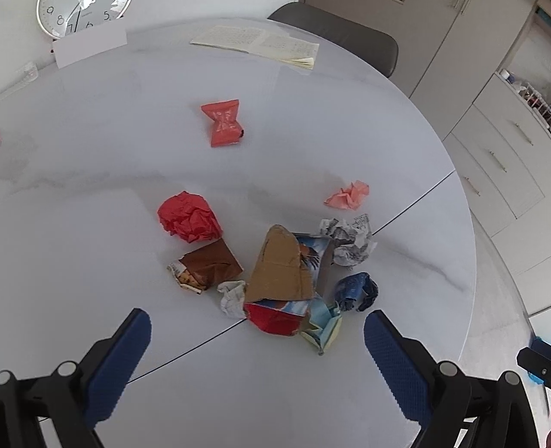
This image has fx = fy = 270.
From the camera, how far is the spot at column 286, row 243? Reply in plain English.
The spot at column 286, row 243 sits 23.1 cm from the camera.
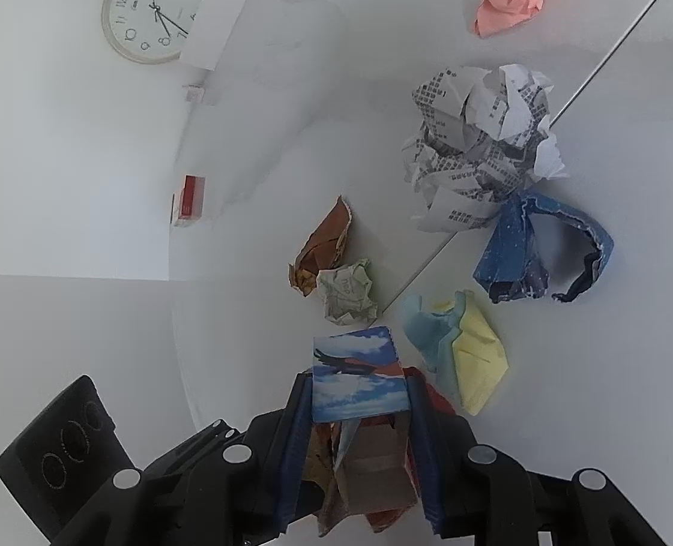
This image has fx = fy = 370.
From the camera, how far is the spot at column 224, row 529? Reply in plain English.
The spot at column 224, row 529 sits 5.5 cm from the camera.
